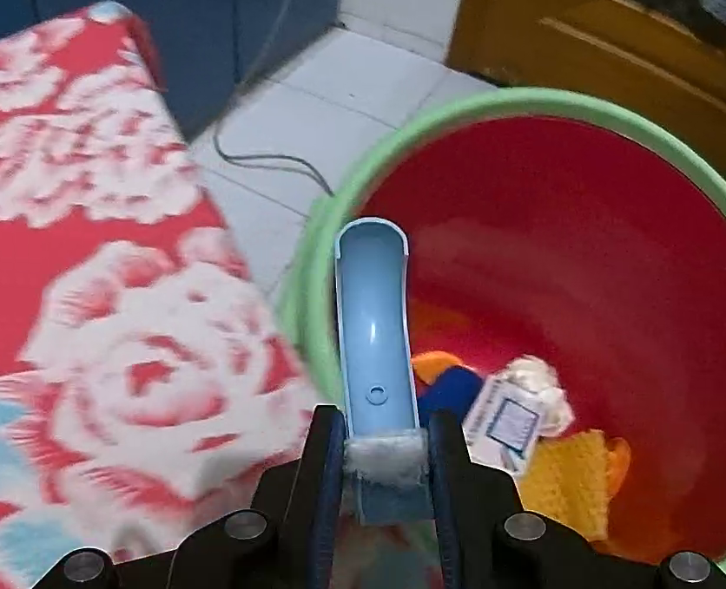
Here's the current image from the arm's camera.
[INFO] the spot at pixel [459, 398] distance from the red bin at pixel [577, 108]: 220 millimetres
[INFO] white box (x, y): [508, 416]
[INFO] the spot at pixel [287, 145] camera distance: 995 millimetres
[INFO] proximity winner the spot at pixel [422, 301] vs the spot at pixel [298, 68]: the spot at pixel [422, 301]
